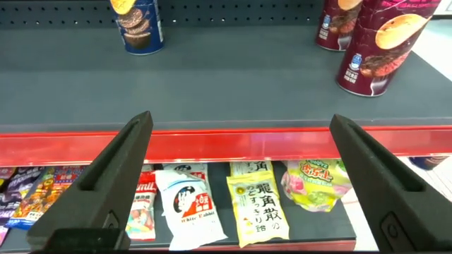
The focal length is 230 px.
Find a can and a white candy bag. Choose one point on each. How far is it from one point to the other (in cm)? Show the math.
Can: pixel (393, 20), depth ≈ 23.7 cm
White candy bag: pixel (188, 207), depth ≈ 56.7 cm
Offset across the image ≈ 39.5 cm
Depth offset = 56.7 − 23.7 = 33.0 cm
Distance = √(offset across the image² + depth offset²) = √(39.5² + 33.0²) = 51.5 cm
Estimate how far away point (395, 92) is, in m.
0.303
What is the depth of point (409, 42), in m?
0.247
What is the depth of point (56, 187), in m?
0.614
